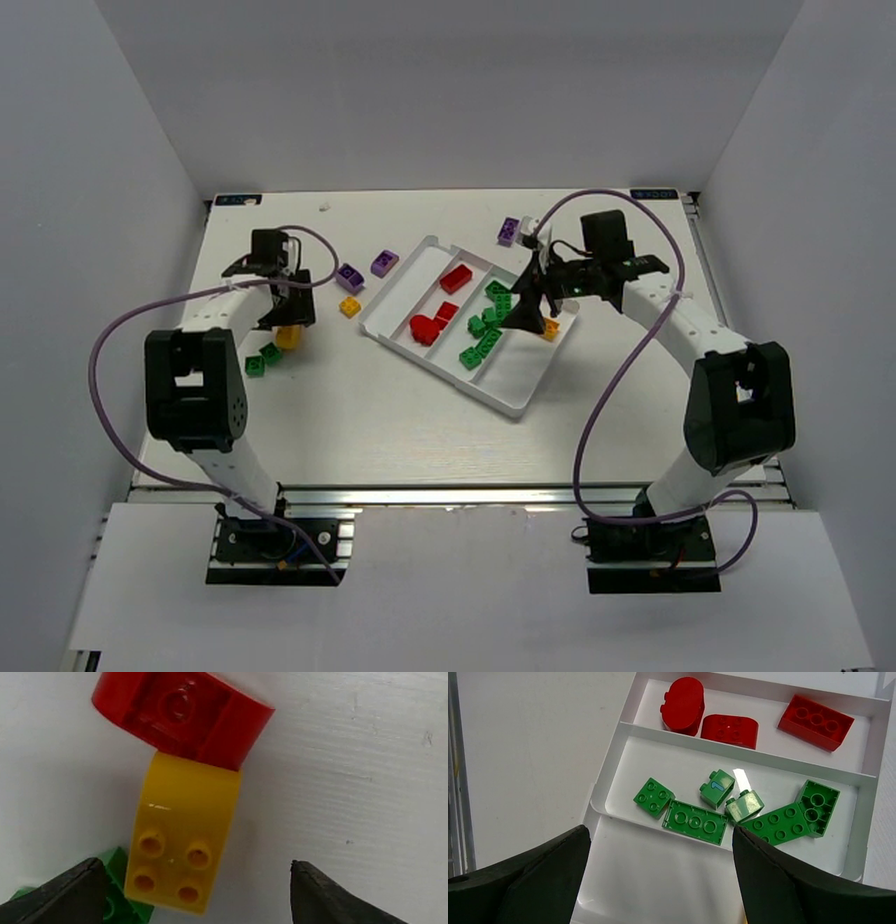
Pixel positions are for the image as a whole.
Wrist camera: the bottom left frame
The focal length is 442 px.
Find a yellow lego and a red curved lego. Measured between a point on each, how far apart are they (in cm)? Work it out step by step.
Yellow lego: at (182, 833), depth ≈ 15.0 cm
Red curved lego: at (182, 699), depth ≈ 15.4 cm
Offset across the image ≈ 4.7 cm
Depth offset = 15.4 - 15.0 = 0.4 cm
Distance = √(offset across the image² + depth offset²) = √(4.7² + 0.4²) = 4.7 cm
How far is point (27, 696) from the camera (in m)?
0.18
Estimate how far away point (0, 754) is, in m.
0.19
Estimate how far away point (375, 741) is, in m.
0.17
